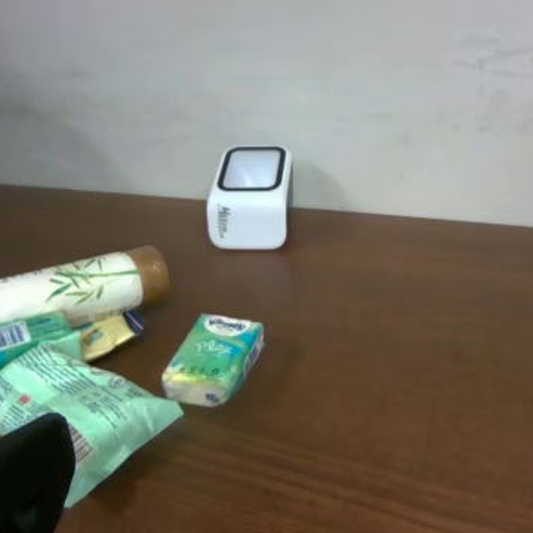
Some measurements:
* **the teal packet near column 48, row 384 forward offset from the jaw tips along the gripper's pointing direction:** 7 inches
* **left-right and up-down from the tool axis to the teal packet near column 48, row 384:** left: 6 inches, down: 5 inches
